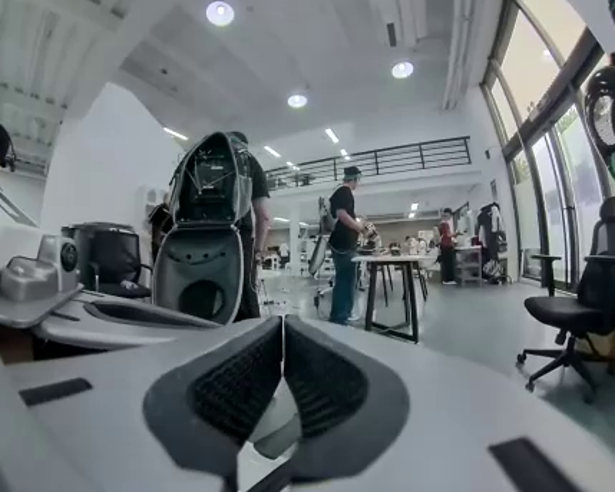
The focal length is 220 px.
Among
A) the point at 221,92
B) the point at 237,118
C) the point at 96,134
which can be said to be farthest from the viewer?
the point at 237,118

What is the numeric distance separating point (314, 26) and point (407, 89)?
296.5cm

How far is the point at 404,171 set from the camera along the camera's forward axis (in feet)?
17.36

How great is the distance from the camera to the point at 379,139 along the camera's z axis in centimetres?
574.9

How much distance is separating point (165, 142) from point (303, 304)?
12.723 ft

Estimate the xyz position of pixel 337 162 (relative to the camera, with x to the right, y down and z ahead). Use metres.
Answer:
(0.976, -2.569, 6.435)

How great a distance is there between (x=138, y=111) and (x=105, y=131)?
0.89 meters

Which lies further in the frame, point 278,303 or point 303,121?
point 303,121

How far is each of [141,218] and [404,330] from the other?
13.091ft

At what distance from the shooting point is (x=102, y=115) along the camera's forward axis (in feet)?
6.71

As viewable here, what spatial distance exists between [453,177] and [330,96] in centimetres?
409.6

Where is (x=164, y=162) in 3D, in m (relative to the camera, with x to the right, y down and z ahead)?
(-2.683, -1.506, 3.346)

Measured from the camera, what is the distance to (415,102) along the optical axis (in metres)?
5.12

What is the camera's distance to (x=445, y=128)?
4891 millimetres

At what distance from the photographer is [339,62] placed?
4308mm

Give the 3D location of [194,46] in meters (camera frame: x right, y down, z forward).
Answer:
(-2.772, -4.933, 3.606)

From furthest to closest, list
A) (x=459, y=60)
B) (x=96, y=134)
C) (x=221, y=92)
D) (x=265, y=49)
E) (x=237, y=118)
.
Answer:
(x=237, y=118) > (x=221, y=92) > (x=265, y=49) > (x=459, y=60) > (x=96, y=134)

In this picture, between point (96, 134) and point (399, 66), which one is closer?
point (96, 134)

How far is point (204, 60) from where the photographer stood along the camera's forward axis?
162.10 inches

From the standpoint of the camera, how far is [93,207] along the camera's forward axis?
213.8 centimetres

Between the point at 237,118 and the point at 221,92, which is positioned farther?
the point at 237,118

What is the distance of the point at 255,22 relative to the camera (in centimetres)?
318.4

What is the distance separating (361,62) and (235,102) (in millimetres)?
4075
